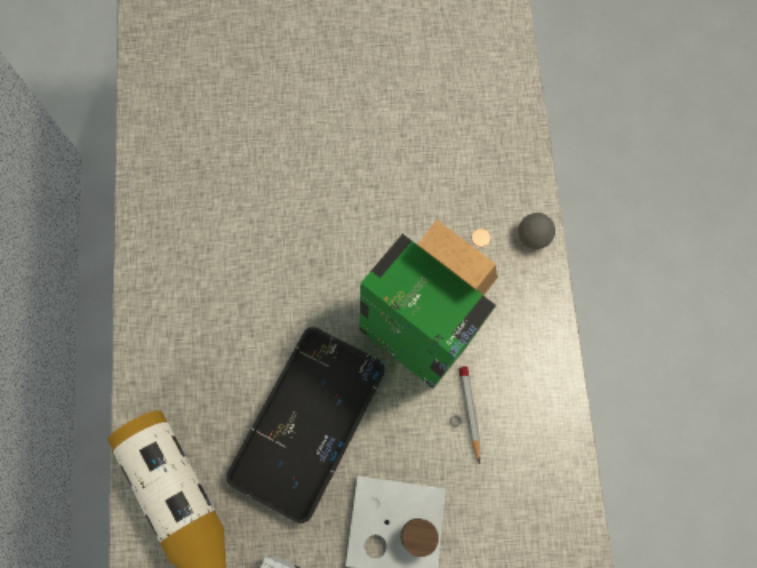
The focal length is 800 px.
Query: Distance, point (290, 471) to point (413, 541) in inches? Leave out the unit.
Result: 6.1
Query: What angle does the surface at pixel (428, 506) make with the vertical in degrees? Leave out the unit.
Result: 90
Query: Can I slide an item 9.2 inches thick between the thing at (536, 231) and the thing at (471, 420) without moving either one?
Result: No
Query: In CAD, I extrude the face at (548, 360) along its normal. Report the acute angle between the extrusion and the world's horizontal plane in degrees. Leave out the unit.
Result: 90
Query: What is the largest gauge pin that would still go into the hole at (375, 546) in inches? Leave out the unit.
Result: 0.9
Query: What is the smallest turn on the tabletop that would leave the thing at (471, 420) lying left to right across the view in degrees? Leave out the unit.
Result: 82
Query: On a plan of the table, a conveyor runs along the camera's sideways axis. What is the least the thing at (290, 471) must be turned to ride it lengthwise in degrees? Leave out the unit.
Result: 63
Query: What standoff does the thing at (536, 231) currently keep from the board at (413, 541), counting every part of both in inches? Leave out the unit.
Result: 11.4
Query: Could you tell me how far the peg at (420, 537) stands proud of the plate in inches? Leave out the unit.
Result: 1.3
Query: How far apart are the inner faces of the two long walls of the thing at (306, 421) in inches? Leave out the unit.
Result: 3.7
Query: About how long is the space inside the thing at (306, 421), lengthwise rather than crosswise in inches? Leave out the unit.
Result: 7.4
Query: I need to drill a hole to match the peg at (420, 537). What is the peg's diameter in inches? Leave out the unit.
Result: 1.5
